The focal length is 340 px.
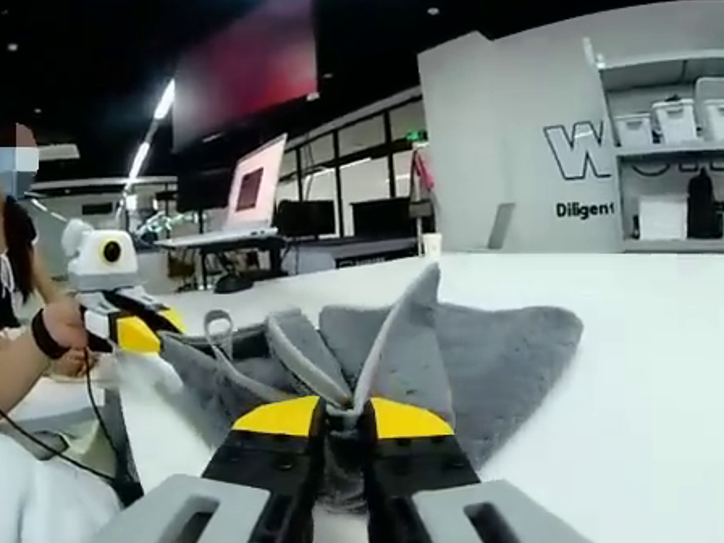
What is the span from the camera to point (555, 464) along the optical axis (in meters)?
0.137

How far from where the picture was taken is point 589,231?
2.261 meters

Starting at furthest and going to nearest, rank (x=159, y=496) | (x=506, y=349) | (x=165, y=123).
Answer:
(x=165, y=123) > (x=506, y=349) > (x=159, y=496)

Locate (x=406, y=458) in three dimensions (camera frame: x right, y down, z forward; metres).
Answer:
(0.012, 0.047, 0.077)

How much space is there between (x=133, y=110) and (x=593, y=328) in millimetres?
4760

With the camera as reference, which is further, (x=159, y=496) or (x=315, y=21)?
(x=315, y=21)

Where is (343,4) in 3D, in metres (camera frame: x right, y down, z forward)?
(-0.104, -2.133, 2.126)

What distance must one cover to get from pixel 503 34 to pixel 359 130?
8.173ft

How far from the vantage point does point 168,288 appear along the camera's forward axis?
3.967m

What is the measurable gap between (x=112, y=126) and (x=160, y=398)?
16.601 ft

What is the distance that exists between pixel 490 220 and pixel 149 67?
11.766 feet

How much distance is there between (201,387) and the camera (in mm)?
204

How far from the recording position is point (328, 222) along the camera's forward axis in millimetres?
3471

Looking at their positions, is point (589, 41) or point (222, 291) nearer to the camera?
point (222, 291)

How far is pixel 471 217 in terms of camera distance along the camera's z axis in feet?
9.173

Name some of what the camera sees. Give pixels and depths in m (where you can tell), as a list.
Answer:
- shelving (702, 147)
- grey wall (509, 147): 2.591 m
- table (671, 374)
- towel (509, 349): 0.251 m

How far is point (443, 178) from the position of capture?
114.83 inches

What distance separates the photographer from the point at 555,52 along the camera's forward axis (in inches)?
82.06
